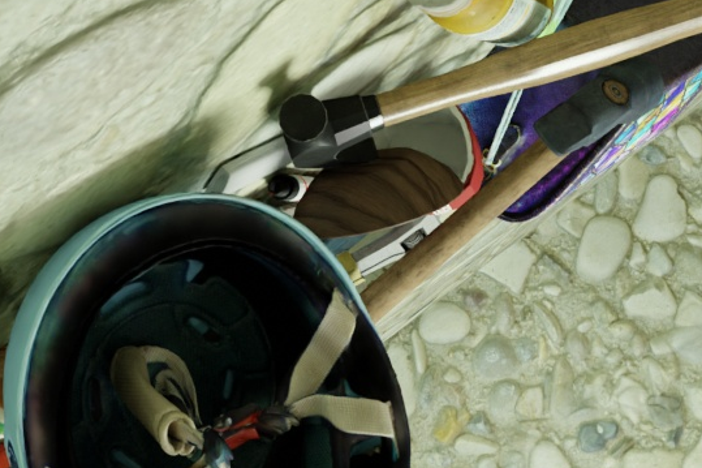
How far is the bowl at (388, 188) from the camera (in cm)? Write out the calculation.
Edge pixels: (297, 220), (450, 167)
Actual size ≈ 10.8 cm
Apparent size = √((450 - 297)² + (220 - 167)²) = 162 px
Focal length ≈ 1200 px
Distance from the camera = focal length × actual size / apparent size = 1200 × 10.8 / 162 = 80.0 cm
